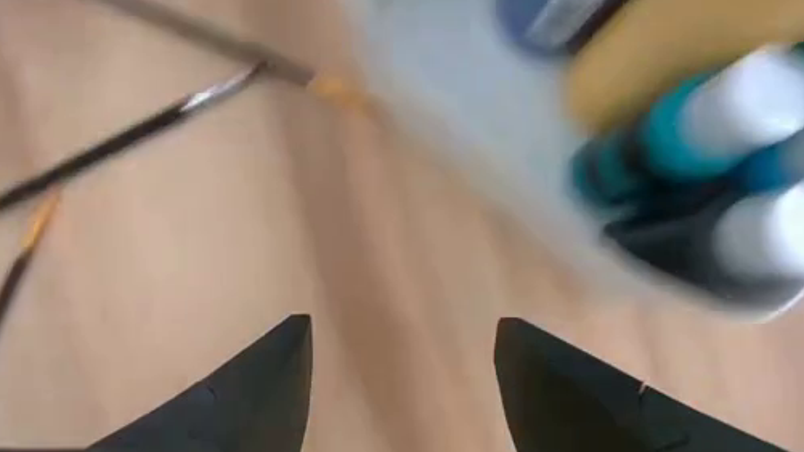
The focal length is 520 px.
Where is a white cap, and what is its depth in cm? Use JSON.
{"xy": [758, 101], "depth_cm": 15.1}
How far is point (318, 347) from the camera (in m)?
0.24
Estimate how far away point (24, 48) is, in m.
0.24
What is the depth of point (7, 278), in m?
0.23
